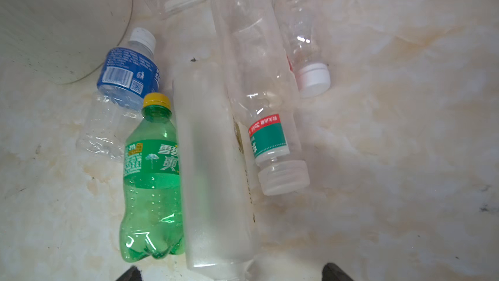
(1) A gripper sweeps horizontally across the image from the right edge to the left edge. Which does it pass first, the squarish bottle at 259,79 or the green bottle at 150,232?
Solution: the squarish bottle
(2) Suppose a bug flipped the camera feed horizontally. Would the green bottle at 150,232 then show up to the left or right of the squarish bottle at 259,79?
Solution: right
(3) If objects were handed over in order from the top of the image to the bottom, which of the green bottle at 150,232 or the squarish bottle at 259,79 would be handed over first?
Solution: the squarish bottle
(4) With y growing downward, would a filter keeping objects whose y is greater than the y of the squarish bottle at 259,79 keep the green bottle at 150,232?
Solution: yes
